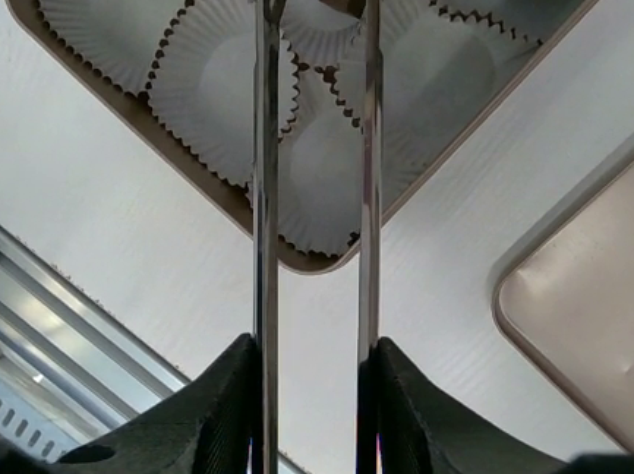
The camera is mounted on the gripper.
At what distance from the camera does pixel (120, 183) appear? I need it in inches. 12.3
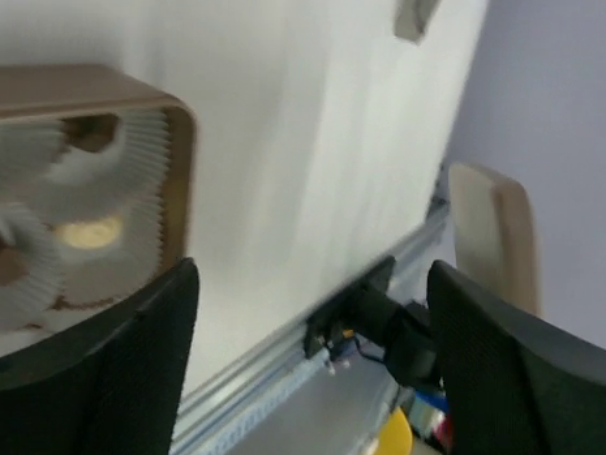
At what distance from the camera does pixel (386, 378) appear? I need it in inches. 38.8
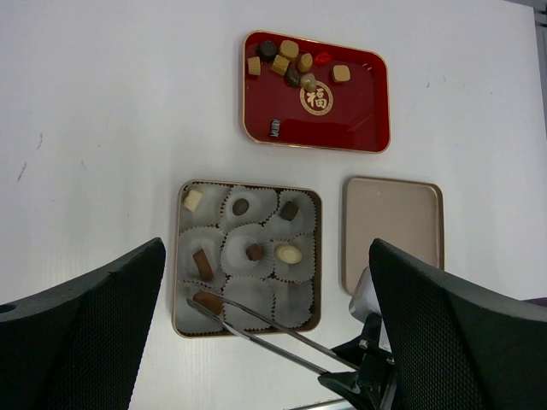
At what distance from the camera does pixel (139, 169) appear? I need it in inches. 16.8
